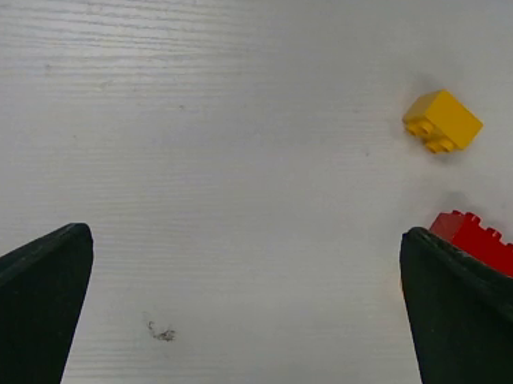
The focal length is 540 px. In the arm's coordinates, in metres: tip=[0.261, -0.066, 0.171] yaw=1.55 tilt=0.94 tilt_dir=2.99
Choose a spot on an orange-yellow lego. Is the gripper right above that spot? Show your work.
Orange-yellow lego: at (438, 119)
Spot straight below the gripper: (206, 218)
Offset right in the picture ≈ 0.125 m
Offset up in the picture ≈ 0.055 m
Picture right, in the arm's axes = (cos(yaw), sin(yaw)) = (cos(1.55), sin(1.55)) = (0.021, 1.000)
Picture up, in the arm's axes = (-sin(yaw), cos(yaw)) = (-1.000, 0.021)
Move = offset right × picture right + offset up × picture up = 0.125 × (0.021, 1.000) + 0.055 × (-1.000, 0.021) = (-0.052, 0.126) m
New position = tip + move = (0.261, -0.066) + (-0.052, 0.126) = (0.209, 0.060) m
Length of the move = √((-0.052)² + 0.126²) = 0.136 m
Lined up (within 0.02 m)? 0.136 ≥ 0.02, so no
